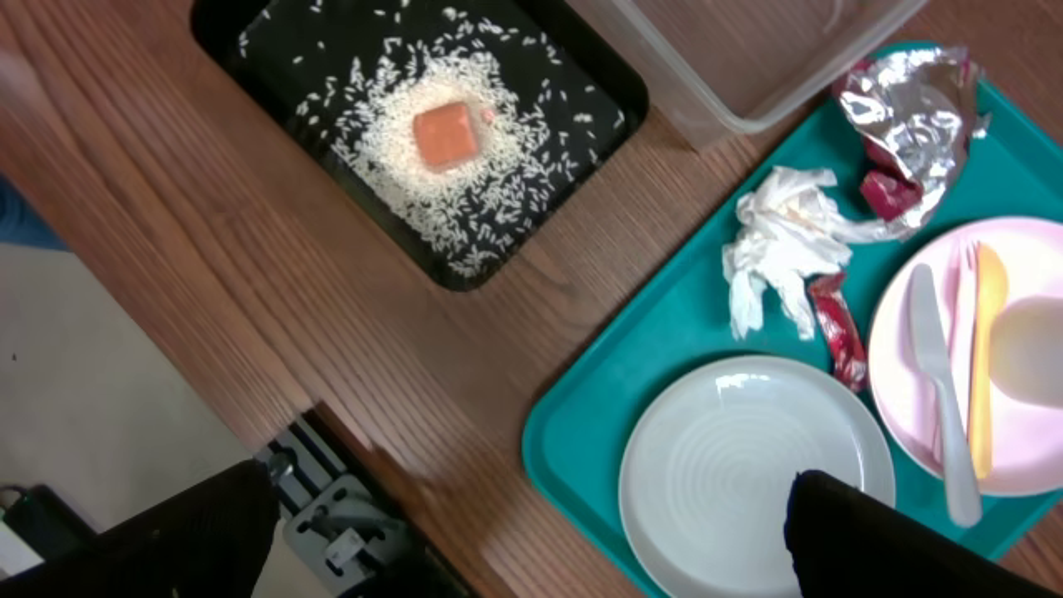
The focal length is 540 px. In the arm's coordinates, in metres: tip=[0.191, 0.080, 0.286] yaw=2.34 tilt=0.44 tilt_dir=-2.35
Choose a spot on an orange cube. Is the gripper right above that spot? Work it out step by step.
Orange cube: pixel (444, 135)
Where the gripper would land: (535, 339)
Offset right in the image ~ -0.062 m
Offset up in the image ~ 0.138 m
Image right, in the arm's axes = (cos(yaw), sin(yaw)) = (cos(2.34), sin(2.34)) = (-0.696, 0.718)
Image up, in the arm's axes = (-sin(yaw), cos(yaw)) = (-0.718, -0.696)
Move = offset right * image right + offset up * image up = -0.062 * (-0.696, 0.718) + 0.138 * (-0.718, -0.696) = (-0.056, -0.141) m
New position = tip + move = (0.191, 0.080) + (-0.056, -0.141) = (0.135, -0.061) m
Distance to move = sqrt((-0.056)**2 + (-0.141)**2) = 0.152 m
Lined up (within 0.02 m)? 0.152 >= 0.02, so no
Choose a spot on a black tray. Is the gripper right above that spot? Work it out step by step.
Black tray: pixel (284, 67)
Where the gripper would land: (535, 339)
Offset right in the image ~ -0.183 m
Offset up in the image ~ 0.194 m
Image right, in the arm's axes = (cos(yaw), sin(yaw)) = (cos(2.34), sin(2.34)) = (-0.696, 0.718)
Image up, in the arm's axes = (-sin(yaw), cos(yaw)) = (-0.718, -0.696)
Move = offset right * image right + offset up * image up = -0.183 * (-0.696, 0.718) + 0.194 * (-0.718, -0.696) = (-0.012, -0.266) m
New position = tip + move = (0.191, 0.080) + (-0.012, -0.266) = (0.179, -0.186) m
Distance to move = sqrt((-0.012)**2 + (-0.266)**2) = 0.266 m
Lined up (within 0.02 m)? 0.266 >= 0.02, so no
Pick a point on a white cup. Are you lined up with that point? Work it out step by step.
White cup: pixel (1035, 352)
Where the gripper would land: (535, 339)
Offset right in the image ~ 0.333 m
Offset up in the image ~ -0.002 m
Image right, in the arm's axes = (cos(yaw), sin(yaw)) = (cos(2.34), sin(2.34)) = (-0.696, 0.718)
Image up, in the arm's axes = (-sin(yaw), cos(yaw)) = (-0.718, -0.696)
Move = offset right * image right + offset up * image up = 0.333 * (-0.696, 0.718) + (-0.002) * (-0.718, -0.696) = (-0.230, 0.240) m
New position = tip + move = (0.191, 0.080) + (-0.230, 0.240) = (-0.039, 0.320) m
Distance to move = sqrt((-0.230)**2 + 0.240**2) = 0.332 m
Lined up (within 0.02 m)? 0.332 >= 0.02, so no
